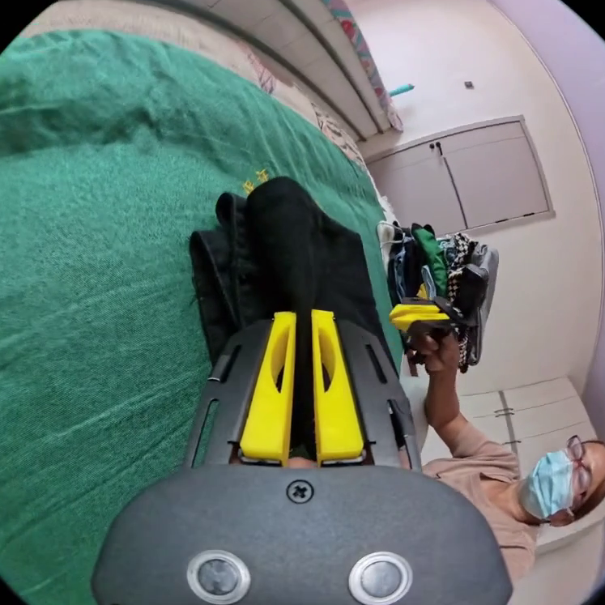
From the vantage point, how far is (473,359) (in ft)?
3.099

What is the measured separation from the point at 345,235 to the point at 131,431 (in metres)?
0.544

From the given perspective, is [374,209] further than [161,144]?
Yes

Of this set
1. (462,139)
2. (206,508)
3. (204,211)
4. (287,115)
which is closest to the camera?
(206,508)

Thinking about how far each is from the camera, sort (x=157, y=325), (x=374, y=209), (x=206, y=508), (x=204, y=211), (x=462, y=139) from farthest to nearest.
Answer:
(x=462, y=139)
(x=374, y=209)
(x=204, y=211)
(x=157, y=325)
(x=206, y=508)

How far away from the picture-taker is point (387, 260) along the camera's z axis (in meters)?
1.153

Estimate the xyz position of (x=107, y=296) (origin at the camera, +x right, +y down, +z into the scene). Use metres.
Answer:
(-0.182, -0.009, 0.168)

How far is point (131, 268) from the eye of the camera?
193mm

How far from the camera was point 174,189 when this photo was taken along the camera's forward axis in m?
0.255

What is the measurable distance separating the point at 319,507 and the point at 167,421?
21.3 cm

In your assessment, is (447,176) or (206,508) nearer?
(206,508)

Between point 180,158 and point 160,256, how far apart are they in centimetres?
16.9

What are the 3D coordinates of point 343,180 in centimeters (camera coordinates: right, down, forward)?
(16.7, -50.4, 86.1)

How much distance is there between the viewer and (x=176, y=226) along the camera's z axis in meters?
0.248

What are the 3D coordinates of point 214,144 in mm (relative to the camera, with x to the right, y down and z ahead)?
(-149, -269, 321)

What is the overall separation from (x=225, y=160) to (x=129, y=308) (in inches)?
11.77

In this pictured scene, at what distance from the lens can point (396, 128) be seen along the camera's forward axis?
2.655 meters

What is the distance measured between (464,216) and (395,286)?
292.8 cm

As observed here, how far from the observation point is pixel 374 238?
1.086 m

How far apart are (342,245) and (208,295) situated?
1.203 ft

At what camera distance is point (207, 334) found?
24.7 centimetres

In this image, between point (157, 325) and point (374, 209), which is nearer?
point (157, 325)

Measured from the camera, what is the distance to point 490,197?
254.5 centimetres
